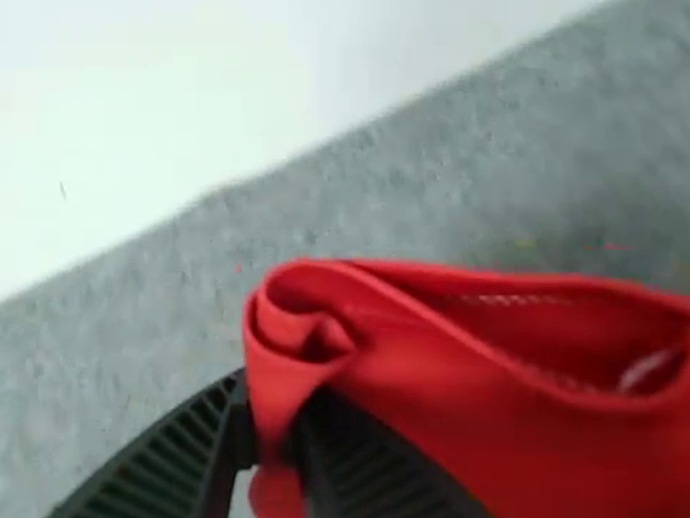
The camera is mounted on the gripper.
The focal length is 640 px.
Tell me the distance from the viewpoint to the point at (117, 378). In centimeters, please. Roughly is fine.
33 cm

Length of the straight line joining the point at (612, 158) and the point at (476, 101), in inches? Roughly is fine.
3 in

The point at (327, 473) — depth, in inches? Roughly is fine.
4 in

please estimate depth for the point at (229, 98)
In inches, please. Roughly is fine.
13 in

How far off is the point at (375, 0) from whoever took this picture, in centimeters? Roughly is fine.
32 cm

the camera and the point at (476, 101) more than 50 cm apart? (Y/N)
N

